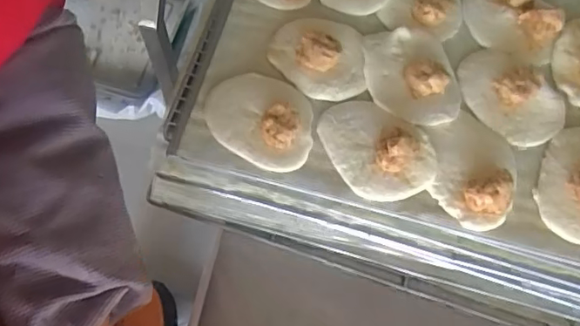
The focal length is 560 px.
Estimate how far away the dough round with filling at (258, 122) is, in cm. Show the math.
Opposite edges: (203, 118), (313, 118)
Physical span ≈ 10.3 cm
Span in the image = 313 - 203 = 110 px
Depth = focal length * physical span / span in the image = 560 * 10.3 / 110 = 52.4 cm
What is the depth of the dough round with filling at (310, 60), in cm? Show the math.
Opposite edges: (267, 57), (363, 57)
Physical span ≈ 9.3 cm
Span in the image = 363 - 267 = 96 px
Depth = focal length * physical span / span in the image = 560 * 9.3 / 96 = 54.2 cm
